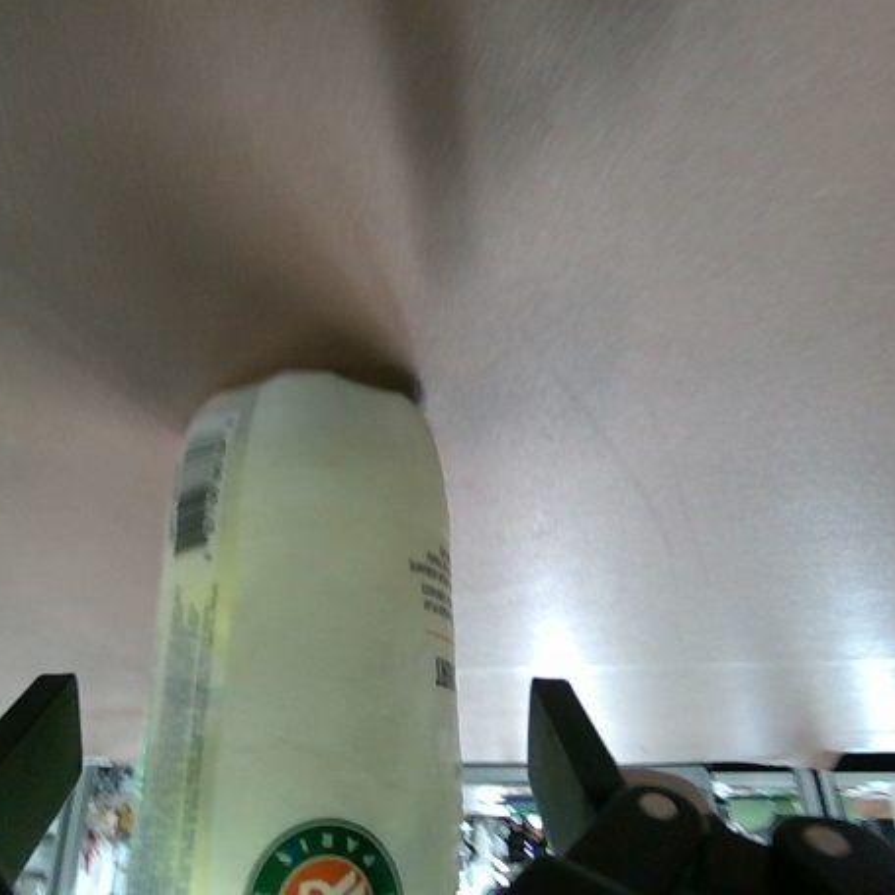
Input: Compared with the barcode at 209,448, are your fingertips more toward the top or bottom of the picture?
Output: Bottom
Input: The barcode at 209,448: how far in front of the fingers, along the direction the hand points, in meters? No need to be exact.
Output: 0.03 meters
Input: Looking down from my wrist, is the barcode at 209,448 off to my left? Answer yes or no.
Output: Yes
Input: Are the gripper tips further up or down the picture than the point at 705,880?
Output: Up
